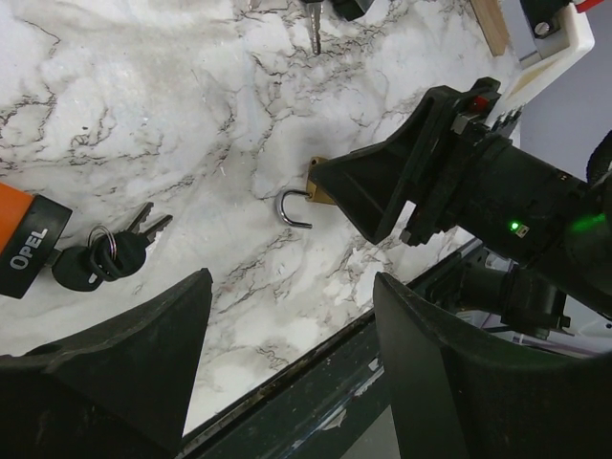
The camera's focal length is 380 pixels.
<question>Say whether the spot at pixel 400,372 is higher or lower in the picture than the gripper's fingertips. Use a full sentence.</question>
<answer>In the picture, the spot at pixel 400,372 appears lower than the gripper's fingertips.</answer>
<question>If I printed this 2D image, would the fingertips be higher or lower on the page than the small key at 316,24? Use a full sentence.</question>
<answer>In the 2D image, the fingertips appear lower than the small key at 316,24.</answer>
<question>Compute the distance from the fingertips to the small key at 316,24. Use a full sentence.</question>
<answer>The straight-line distance between the gripper tips and the small key at 316,24 is 22.9 centimeters.</answer>
